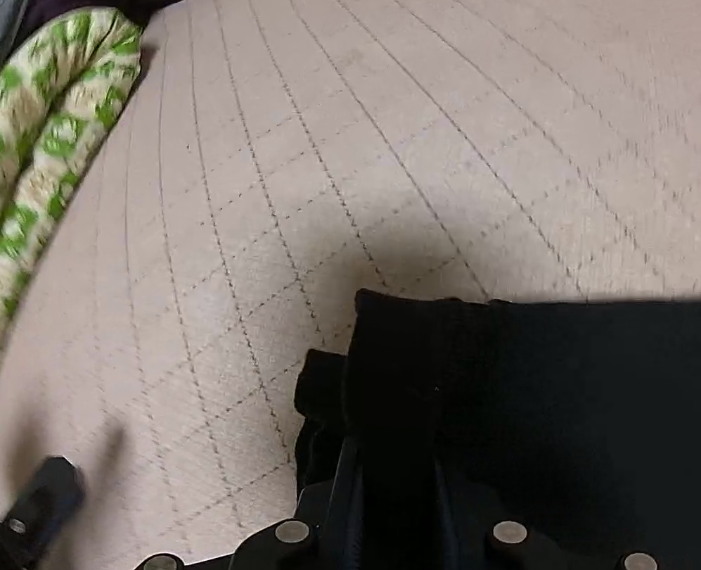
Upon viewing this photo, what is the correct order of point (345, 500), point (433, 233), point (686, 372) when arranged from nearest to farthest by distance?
point (345, 500), point (686, 372), point (433, 233)

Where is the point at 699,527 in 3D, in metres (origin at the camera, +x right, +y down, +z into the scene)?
(0.106, 0.072, 0.083)

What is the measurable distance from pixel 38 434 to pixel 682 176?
40.0 centimetres

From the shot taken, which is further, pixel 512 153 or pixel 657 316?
pixel 512 153

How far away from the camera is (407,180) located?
0.645 ft

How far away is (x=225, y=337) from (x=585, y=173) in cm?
18.0

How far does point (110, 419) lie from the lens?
0.659 ft

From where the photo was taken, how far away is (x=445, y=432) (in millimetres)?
121

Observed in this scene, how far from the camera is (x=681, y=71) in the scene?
0.562ft

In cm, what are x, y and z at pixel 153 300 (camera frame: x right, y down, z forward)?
(-11.0, 0.6, 22.3)

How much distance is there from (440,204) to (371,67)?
4.67 inches

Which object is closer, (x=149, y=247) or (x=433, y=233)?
(x=433, y=233)

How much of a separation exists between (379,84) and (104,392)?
0.234 meters

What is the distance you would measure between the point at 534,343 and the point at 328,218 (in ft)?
0.374

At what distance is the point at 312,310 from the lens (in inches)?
7.29

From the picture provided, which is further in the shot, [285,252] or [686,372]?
[285,252]

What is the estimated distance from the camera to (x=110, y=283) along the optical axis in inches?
9.65

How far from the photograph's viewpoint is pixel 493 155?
0.187m

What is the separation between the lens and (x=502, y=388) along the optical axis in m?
0.123

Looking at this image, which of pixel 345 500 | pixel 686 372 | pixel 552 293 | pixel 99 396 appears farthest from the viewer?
pixel 99 396

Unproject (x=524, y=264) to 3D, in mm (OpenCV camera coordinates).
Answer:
(69, -9, 161)

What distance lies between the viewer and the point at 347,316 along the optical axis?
0.178 metres

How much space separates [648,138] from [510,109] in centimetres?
7.1
